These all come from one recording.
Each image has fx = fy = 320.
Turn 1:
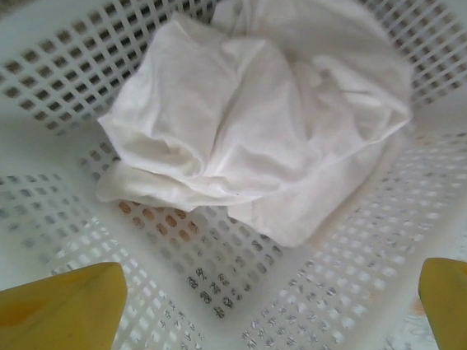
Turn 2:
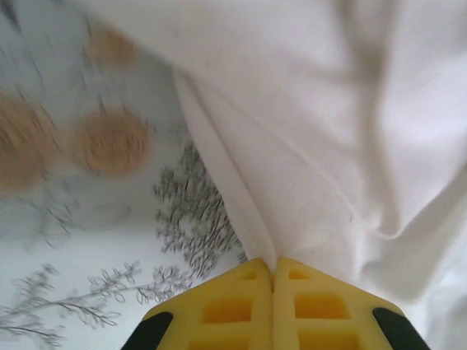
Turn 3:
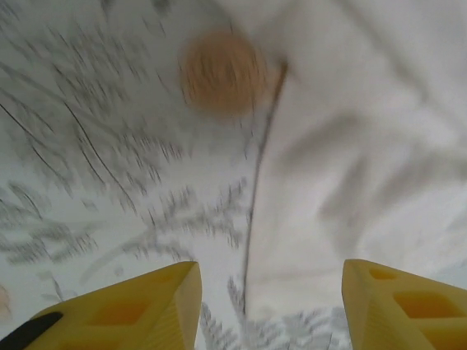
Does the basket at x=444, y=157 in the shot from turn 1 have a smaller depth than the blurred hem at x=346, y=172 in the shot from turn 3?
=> nope
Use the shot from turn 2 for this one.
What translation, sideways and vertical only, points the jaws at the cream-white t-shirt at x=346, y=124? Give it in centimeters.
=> 3.4 cm to the right, 2.1 cm up
